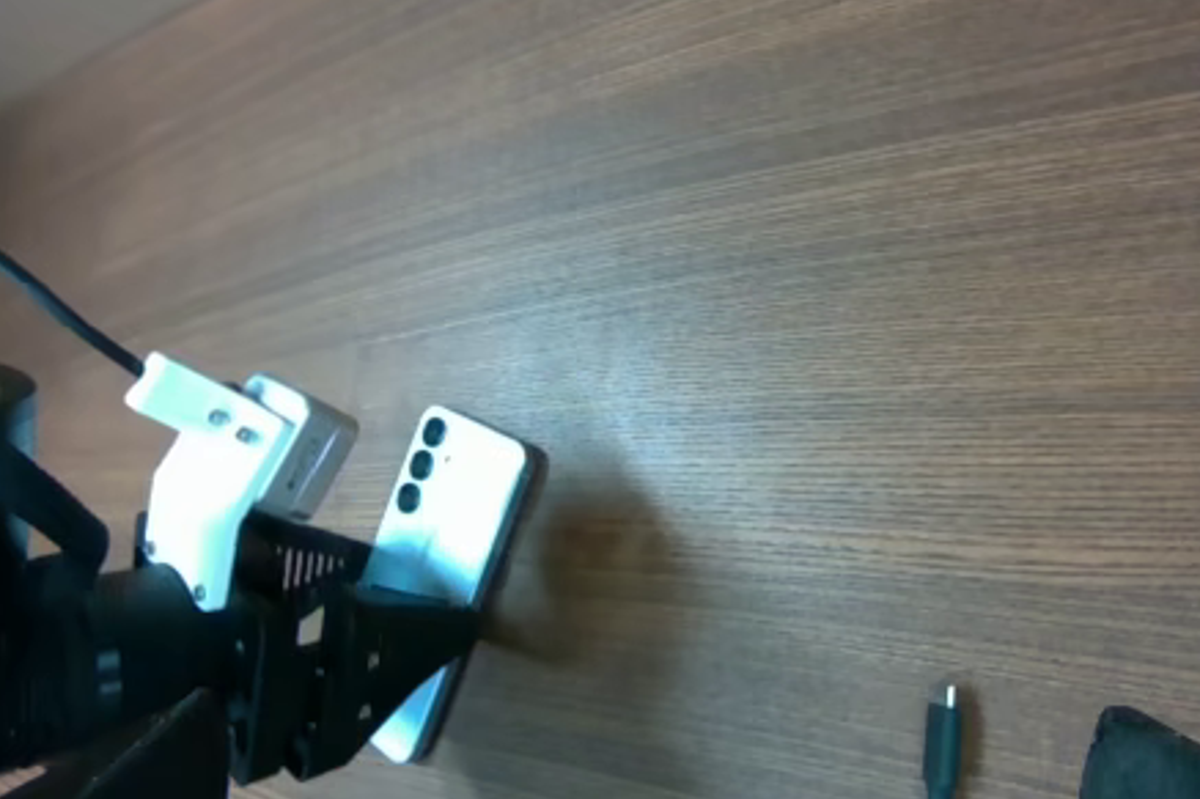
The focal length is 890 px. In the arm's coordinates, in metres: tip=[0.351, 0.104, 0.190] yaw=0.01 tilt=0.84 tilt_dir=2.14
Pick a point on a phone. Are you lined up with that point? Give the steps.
Phone: pixel (465, 506)
Where the gripper would land if it went straight down: (1002, 692)
Gap right in the picture ≈ -0.208 m
Gap up in the picture ≈ 0.069 m
Picture right, in the arm's axes = (cos(yaw), sin(yaw)) = (cos(0.01), sin(0.01)) = (1.000, 0.010)
Picture up, in the arm's axes = (-sin(yaw), cos(yaw)) = (-0.010, 1.000)
Move = gap right × picture right + gap up × picture up = -0.208 × (1.000, 0.010) + 0.069 × (-0.010, 1.000) = (-0.209, 0.067) m
Target = tip + move = (0.351, 0.104) + (-0.209, 0.067) = (0.142, 0.171) m
Length of the move = √((-0.209)² + 0.067²) = 0.219 m
Lined up (within 0.02 m)? 0.219 ≥ 0.02, so no
